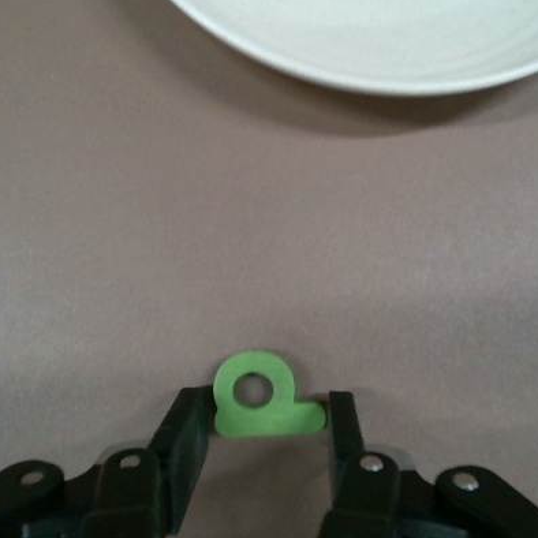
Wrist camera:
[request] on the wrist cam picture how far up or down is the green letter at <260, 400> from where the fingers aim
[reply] Up by 1.4 cm.
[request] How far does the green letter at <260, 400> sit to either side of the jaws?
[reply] Left by 0.1 cm.
